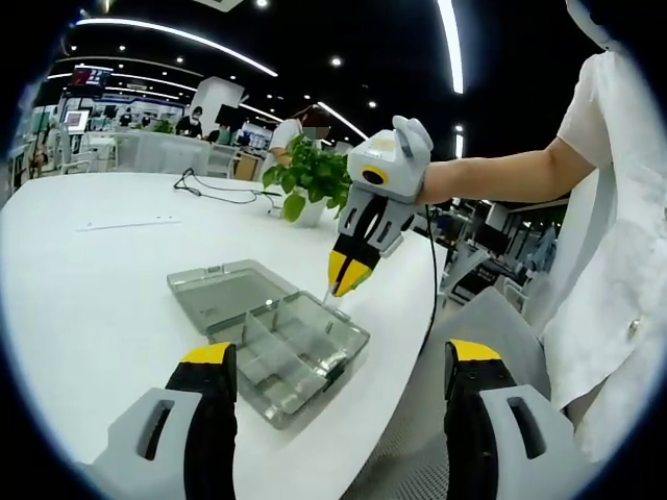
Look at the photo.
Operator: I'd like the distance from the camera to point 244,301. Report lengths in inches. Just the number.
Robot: 10.3
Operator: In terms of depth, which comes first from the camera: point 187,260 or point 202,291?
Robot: point 202,291
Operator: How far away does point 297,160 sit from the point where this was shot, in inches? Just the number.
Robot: 26.9
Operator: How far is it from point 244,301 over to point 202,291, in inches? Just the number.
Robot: 2.3
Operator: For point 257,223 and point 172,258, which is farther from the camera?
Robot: point 257,223
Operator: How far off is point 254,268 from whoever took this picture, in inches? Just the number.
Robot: 13.6
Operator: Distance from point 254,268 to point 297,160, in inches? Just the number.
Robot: 18.5
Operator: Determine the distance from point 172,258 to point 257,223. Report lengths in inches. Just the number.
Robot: 13.1
